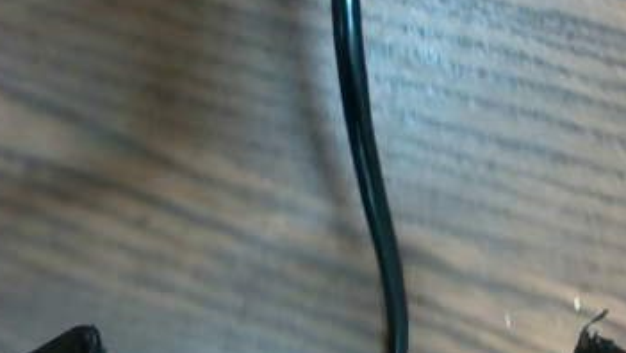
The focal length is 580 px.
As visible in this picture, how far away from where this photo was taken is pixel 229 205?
13.4 cm

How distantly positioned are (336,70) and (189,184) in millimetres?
42

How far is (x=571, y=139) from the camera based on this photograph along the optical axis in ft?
0.463

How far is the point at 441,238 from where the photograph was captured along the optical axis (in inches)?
5.57

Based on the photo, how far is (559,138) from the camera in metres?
0.141

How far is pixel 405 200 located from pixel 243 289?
44mm

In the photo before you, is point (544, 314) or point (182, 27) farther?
point (544, 314)

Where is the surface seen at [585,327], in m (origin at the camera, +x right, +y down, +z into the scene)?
(0.072, 0.040, 0.150)

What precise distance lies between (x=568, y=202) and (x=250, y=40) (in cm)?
8.8

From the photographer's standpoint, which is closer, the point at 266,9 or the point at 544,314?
the point at 266,9

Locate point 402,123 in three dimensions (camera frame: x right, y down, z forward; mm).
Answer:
(21, -12, 135)

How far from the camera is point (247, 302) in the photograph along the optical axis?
0.139m

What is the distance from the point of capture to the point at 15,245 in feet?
0.428

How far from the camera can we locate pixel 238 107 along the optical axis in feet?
0.429

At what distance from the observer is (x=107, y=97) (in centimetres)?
12.7

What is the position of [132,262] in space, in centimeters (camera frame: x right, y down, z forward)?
(-4.0, 1.9, 13.4)

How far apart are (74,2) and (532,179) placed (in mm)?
113

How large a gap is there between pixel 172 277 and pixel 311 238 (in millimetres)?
33

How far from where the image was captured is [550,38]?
13.6 cm

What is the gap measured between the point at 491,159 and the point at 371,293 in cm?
4.4
